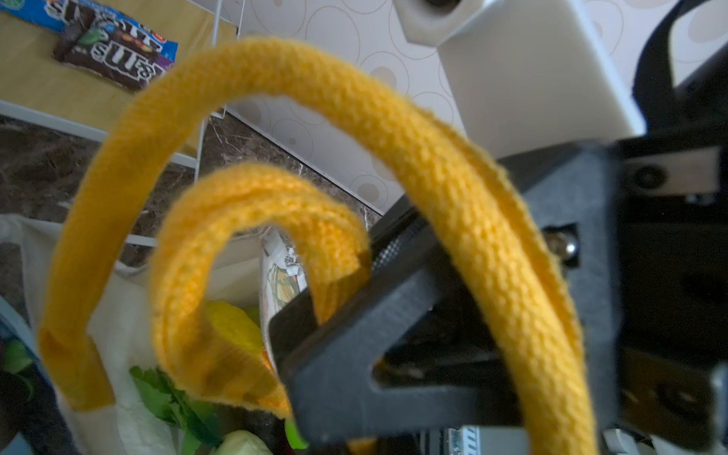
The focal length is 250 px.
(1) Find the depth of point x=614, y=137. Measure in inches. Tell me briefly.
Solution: From the viewpoint of this photo, point x=614, y=137 is 2.9 in away.
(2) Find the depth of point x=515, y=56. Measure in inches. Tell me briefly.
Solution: From the viewpoint of this photo, point x=515, y=56 is 3.1 in away.
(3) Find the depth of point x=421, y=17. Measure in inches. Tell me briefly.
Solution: From the viewpoint of this photo, point x=421, y=17 is 3.1 in away.
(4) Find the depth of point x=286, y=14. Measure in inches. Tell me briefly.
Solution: From the viewpoint of this photo, point x=286, y=14 is 18.0 in away.
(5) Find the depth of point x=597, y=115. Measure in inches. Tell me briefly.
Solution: From the viewpoint of this photo, point x=597, y=115 is 2.9 in away.
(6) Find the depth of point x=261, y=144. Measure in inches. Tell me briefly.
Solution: From the viewpoint of this photo, point x=261, y=144 is 20.9 in away.
